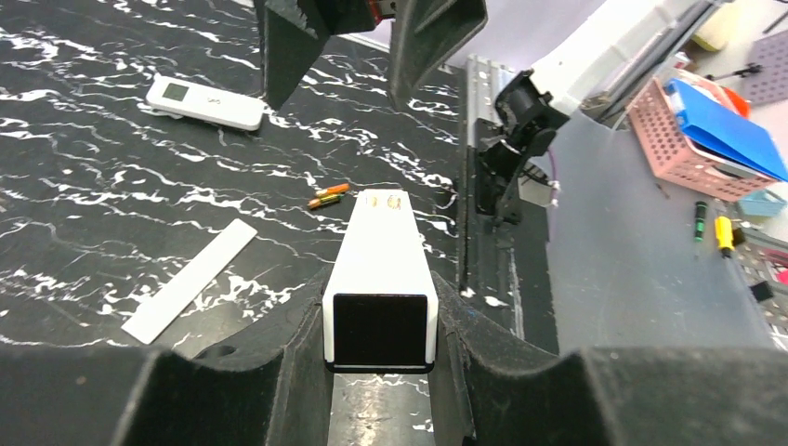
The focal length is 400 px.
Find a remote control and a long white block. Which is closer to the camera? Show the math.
Remote control: at (204, 102), depth ~ 49.5 cm
Long white block: at (381, 251), depth ~ 13.0 cm
Comparison: 13.0 < 49.5
Closer to the camera: long white block
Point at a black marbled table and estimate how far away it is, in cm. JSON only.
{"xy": [93, 186], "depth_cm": 41.6}
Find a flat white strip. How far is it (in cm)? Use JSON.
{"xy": [190, 279], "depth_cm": 39.2}
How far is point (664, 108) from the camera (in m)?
0.74
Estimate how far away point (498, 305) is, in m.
0.48
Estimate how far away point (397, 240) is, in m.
0.14
